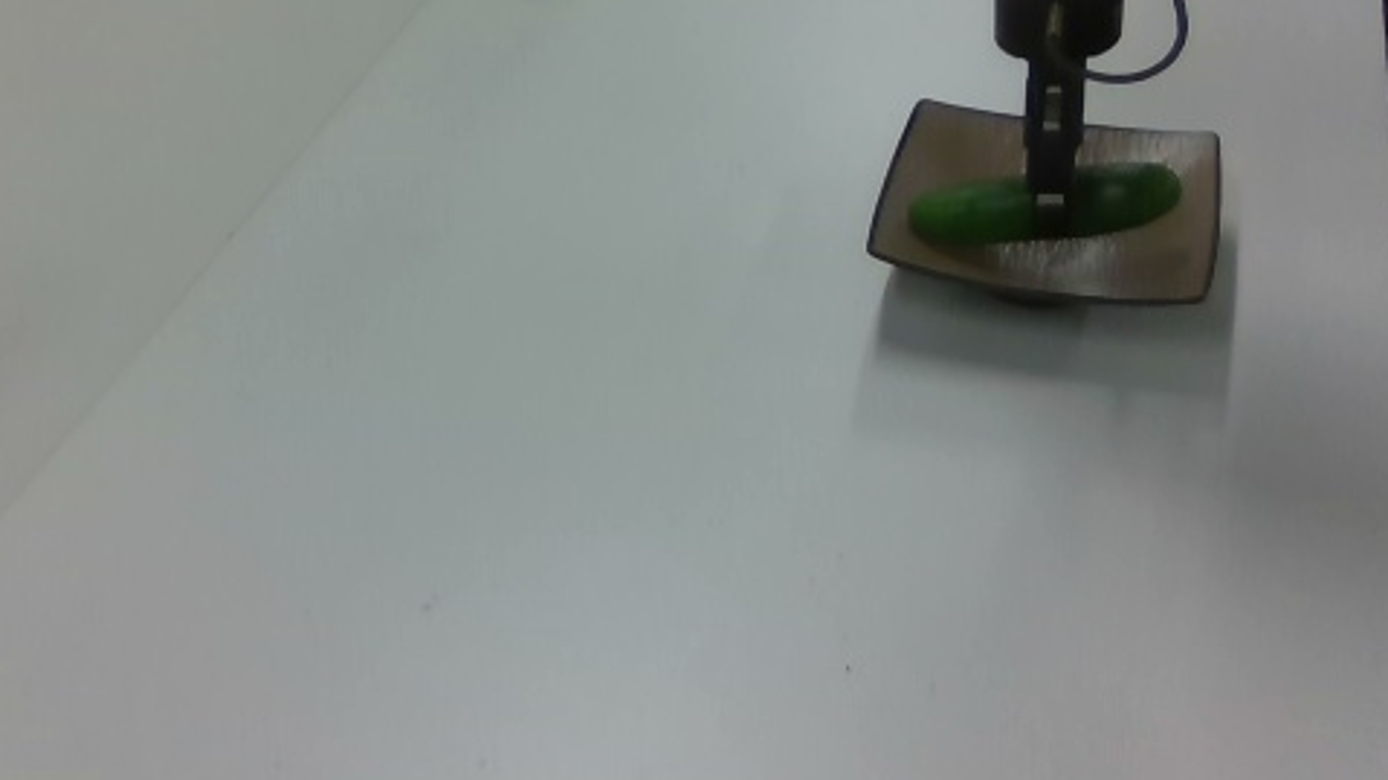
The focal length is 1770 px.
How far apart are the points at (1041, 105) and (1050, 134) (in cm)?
2.6
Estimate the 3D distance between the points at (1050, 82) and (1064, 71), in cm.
1.1
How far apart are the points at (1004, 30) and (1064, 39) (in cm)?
3.9
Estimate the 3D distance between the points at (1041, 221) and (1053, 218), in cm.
0.7
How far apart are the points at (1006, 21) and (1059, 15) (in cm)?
3.4
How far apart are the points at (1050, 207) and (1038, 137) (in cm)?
7.5
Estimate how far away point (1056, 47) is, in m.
1.06
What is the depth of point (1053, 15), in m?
1.05
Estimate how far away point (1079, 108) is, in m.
1.09
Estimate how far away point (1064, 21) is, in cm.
105.0
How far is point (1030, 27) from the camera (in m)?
1.06
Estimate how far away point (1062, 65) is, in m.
1.06
